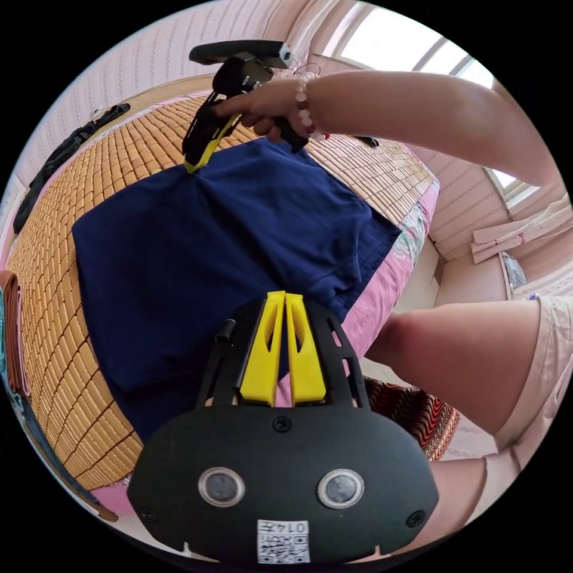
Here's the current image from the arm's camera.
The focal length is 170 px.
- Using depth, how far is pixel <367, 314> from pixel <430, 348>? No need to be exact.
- Approximately 7 in.
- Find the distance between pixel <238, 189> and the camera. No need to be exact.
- Approximately 10 in.
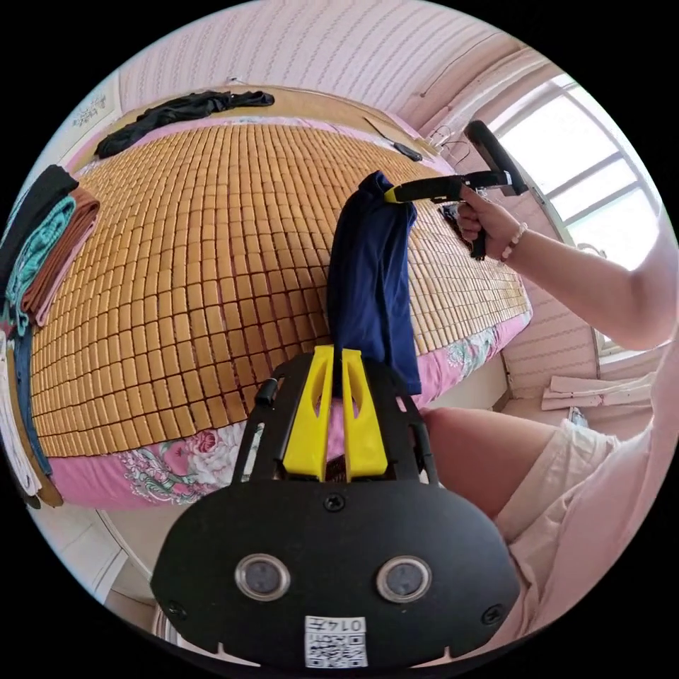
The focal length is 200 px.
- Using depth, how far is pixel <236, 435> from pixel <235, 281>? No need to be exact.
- Approximately 10 in.
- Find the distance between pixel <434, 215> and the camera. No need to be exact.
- Approximately 26 in.
